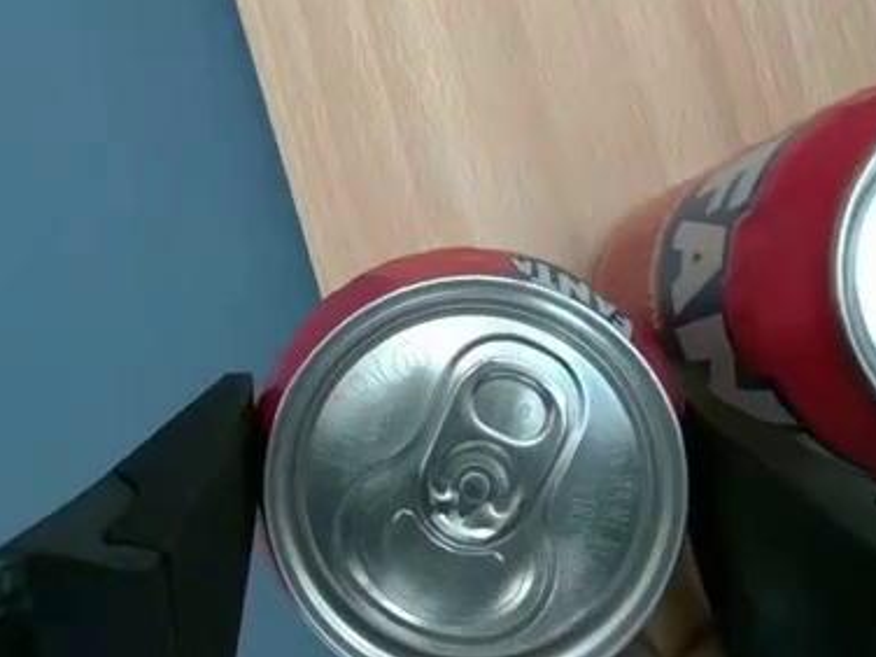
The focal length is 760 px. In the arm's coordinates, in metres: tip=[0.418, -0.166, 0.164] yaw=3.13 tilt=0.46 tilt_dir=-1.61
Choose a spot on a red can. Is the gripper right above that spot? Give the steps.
Red can: at (474, 492)
Spot straight below the gripper: (483, 433)
Offset right in the picture: about -0.003 m
Offset up in the picture: about -0.006 m
Picture right, in the arm's axes = (cos(yaw), sin(yaw)) = (cos(3.13), sin(3.13)) = (-1.000, 0.012)
Picture up, in the arm's axes = (-sin(yaw), cos(yaw)) = (-0.012, -1.000)
Move = offset right * picture right + offset up * picture up = -0.003 * (-1.000, 0.012) + (-0.006) * (-0.012, -1.000) = (0.003, 0.006) m
New position = tip + move = (0.418, -0.166) + (0.003, 0.006) = (0.421, -0.160) m
Distance to move = sqrt(0.003^2 + 0.006^2) = 0.007 m
Lined up (within 0.02 m)? 0.007 < 0.02, so yes
